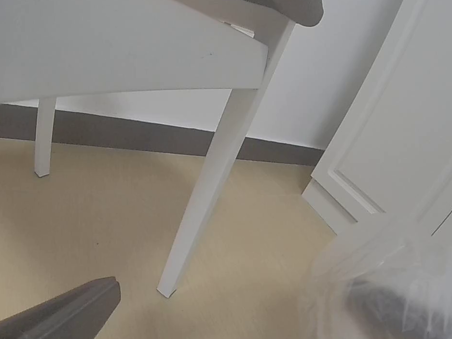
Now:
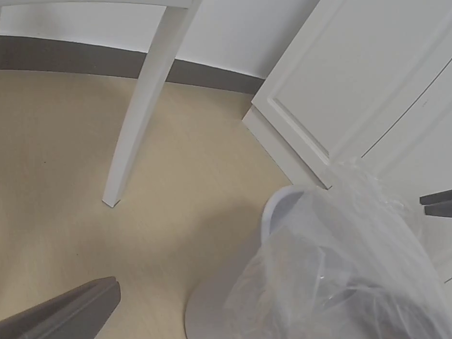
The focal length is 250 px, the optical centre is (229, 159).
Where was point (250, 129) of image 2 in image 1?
[311, 205]
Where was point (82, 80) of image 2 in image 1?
[139, 157]
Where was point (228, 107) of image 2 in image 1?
[286, 181]
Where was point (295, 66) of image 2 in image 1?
[355, 135]
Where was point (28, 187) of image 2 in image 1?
[77, 270]
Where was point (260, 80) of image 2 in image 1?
[319, 151]
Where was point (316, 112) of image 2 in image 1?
[382, 182]
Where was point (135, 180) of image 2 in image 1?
[193, 267]
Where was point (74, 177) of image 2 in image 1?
[128, 262]
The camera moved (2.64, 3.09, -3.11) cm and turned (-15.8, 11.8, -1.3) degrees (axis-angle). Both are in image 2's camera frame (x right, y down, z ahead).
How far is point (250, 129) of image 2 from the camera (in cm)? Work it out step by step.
Same point in image 1: (311, 205)
Lens distortion: small
Corrected for the turn = (311, 205) rotated by (15.8, -11.8, 1.3) degrees = (256, 136)
Disparity in y = 136 - 129 = 7 px, too small to triangulate
Depth ≈ 89.8 cm
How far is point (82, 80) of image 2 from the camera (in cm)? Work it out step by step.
Same point in image 1: (139, 157)
Lens distortion: too large to triangulate
Depth ≈ 61.6 cm
